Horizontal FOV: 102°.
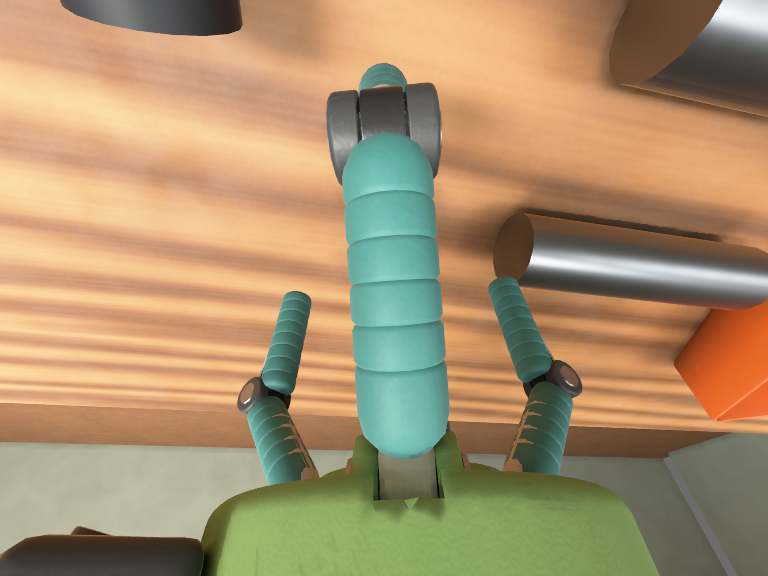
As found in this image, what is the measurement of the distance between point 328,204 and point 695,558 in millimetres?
5874

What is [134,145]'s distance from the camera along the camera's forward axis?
147 millimetres

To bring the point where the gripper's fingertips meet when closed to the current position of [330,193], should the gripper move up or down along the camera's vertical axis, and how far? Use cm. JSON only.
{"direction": "up", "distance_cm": 3.3}

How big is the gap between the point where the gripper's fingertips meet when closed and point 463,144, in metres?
0.064

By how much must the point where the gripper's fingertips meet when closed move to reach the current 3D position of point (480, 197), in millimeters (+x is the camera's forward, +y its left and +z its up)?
(40, -49, 32)

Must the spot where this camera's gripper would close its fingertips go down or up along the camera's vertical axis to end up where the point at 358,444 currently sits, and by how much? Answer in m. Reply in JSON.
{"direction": "down", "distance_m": 0.042}

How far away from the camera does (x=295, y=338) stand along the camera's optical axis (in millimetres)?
134

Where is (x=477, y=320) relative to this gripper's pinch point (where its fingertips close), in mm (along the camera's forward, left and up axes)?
(128, -74, -45)

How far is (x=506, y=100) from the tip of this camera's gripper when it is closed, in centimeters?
8.1

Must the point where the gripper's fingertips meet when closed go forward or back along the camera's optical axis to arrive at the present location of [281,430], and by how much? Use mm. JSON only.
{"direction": "back", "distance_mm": 28}

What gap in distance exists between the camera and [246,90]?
0.429 feet

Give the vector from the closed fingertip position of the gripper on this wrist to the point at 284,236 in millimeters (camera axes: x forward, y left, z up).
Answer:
(58, 65, 13)

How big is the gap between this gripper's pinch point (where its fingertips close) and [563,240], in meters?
0.087

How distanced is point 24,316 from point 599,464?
546.1 centimetres

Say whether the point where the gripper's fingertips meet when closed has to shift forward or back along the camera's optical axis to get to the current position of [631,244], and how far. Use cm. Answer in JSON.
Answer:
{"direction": "forward", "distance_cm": 2.8}

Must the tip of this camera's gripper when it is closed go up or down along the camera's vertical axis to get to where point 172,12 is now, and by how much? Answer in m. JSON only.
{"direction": "up", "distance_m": 0.044}

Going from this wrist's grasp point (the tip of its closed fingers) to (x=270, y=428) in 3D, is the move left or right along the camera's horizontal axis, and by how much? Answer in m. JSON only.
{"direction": "left", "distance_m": 0.043}

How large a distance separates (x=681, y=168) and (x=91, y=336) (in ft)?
1.416

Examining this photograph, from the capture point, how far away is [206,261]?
20.3 cm

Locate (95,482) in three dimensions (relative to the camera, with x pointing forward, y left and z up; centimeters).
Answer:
(307.8, 286.6, -193.2)
